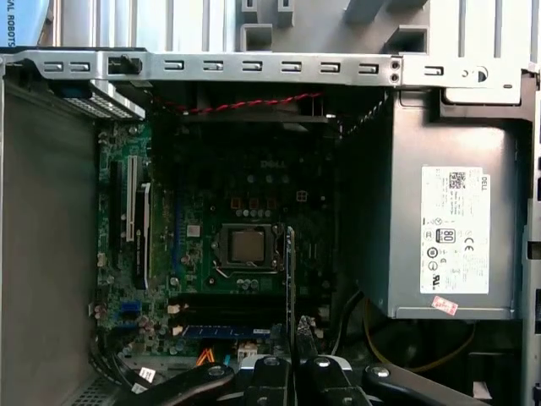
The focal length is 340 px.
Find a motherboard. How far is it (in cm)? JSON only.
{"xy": [199, 202], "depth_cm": 34.6}
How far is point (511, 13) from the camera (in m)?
0.36
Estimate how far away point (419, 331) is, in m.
0.36
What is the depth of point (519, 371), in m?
0.20
